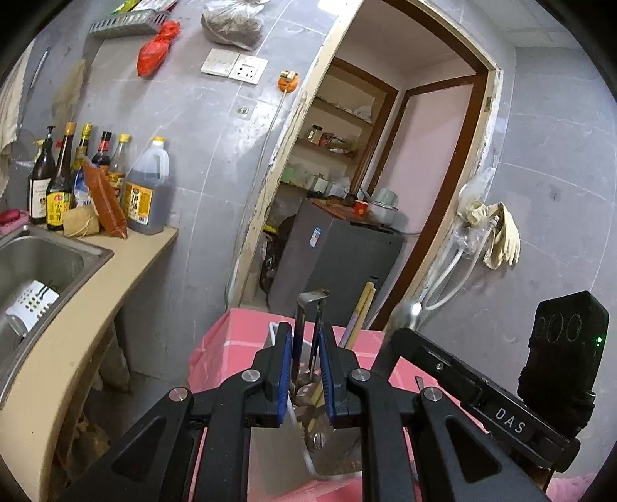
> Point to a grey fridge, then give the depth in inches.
(347, 251), 47 inches
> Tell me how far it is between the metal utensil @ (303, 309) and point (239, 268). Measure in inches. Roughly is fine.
about 26 inches
